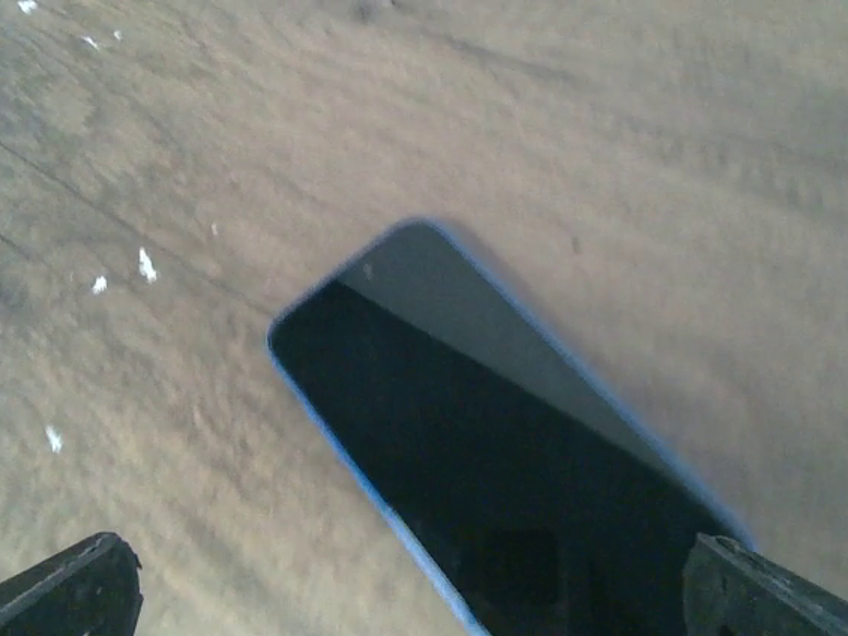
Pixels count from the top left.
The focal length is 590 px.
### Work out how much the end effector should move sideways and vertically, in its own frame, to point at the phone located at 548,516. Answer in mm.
Right 38 mm, down 35 mm

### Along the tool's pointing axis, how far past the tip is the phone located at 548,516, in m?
About 0.056 m

